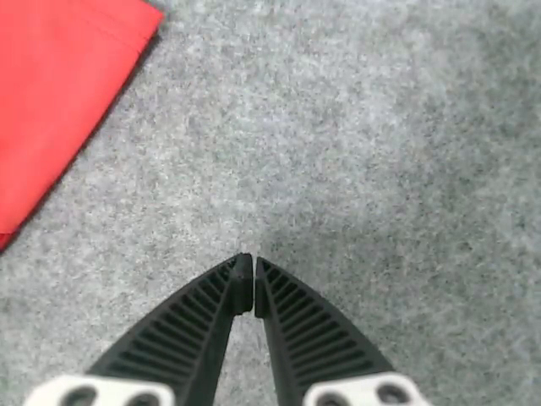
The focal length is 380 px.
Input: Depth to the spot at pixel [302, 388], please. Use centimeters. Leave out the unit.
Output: 7.7
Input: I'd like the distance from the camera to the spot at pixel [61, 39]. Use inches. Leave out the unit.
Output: 5.9
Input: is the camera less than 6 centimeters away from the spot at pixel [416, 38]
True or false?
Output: False.
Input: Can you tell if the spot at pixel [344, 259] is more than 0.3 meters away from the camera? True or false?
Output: False.
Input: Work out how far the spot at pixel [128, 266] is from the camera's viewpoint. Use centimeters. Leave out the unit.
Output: 14.4
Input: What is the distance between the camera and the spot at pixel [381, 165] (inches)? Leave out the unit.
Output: 5.4
